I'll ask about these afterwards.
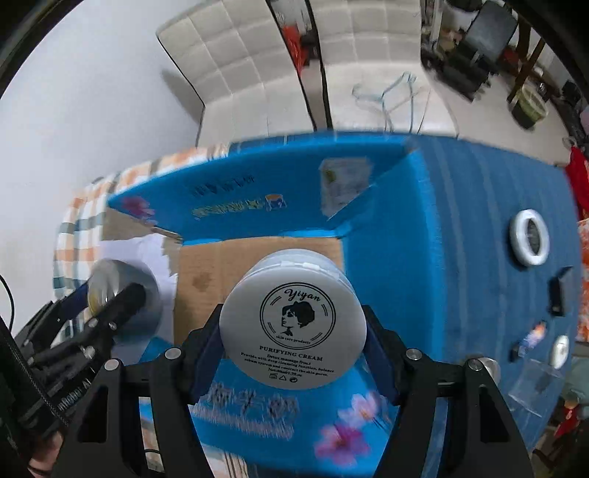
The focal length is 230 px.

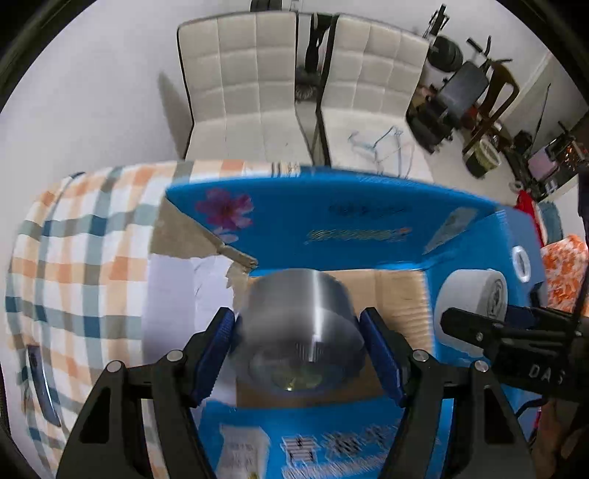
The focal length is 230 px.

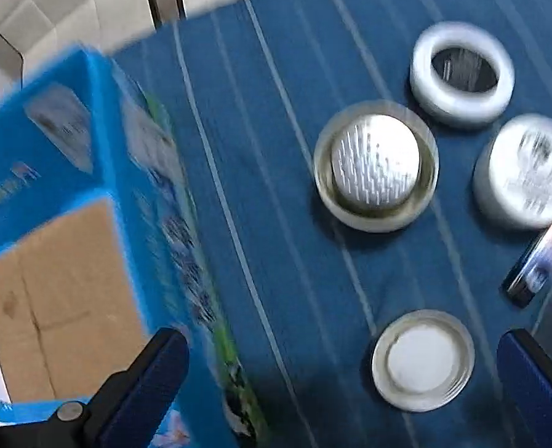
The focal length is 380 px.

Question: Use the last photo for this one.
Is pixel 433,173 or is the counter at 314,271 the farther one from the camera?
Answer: counter at 314,271

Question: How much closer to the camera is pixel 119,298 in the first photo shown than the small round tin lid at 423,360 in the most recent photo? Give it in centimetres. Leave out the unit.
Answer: 10.7

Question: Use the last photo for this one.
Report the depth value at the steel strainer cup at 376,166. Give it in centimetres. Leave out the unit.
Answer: 20.9

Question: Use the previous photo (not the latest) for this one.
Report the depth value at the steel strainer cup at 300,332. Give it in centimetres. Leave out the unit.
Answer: 8.4

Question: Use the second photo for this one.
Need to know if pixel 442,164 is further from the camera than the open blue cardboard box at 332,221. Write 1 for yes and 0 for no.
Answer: 1

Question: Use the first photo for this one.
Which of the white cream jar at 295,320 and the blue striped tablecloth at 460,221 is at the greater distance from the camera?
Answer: blue striped tablecloth

